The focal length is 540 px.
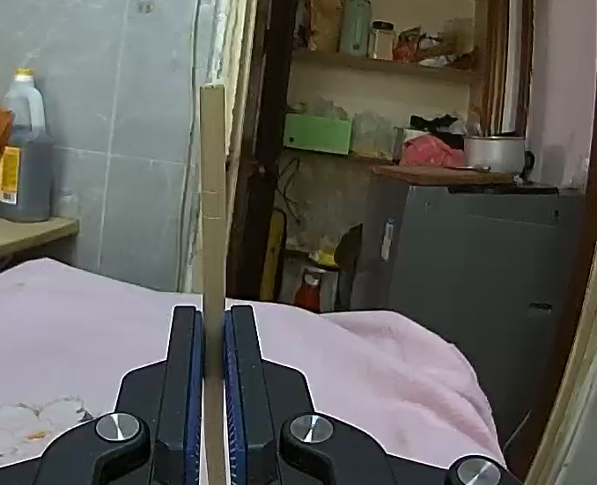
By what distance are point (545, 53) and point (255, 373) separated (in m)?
1.882

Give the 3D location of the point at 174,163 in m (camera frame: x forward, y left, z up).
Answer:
(0.863, 0.201, 0.129)

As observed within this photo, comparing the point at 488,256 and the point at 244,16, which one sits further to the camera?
the point at 488,256

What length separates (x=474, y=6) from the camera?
204.6 cm

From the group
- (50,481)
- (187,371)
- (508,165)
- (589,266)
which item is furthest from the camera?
(508,165)

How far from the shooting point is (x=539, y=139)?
5.559ft

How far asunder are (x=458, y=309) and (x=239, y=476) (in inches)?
48.35

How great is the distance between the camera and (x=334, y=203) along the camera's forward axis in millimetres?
2203

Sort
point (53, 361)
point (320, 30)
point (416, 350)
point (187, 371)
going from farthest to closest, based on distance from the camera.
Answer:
point (320, 30) > point (416, 350) > point (53, 361) > point (187, 371)

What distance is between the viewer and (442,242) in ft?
3.966

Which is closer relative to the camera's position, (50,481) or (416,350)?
(50,481)

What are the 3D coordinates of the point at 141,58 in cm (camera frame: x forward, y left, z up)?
(83.1, 25.6, 30.4)

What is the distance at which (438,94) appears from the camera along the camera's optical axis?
2108 mm

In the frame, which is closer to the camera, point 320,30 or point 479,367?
point 479,367

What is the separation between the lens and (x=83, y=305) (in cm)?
49.1

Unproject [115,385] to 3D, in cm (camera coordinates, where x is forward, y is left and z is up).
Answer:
(36.5, 12.7, -10.6)

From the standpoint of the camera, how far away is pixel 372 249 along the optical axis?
1.499 metres

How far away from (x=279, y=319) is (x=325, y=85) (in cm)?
176.0

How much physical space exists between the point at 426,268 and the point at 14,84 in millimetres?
935

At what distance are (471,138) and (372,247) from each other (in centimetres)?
44.5

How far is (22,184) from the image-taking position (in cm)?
78.3

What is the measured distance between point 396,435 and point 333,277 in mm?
1583

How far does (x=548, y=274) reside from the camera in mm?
1231
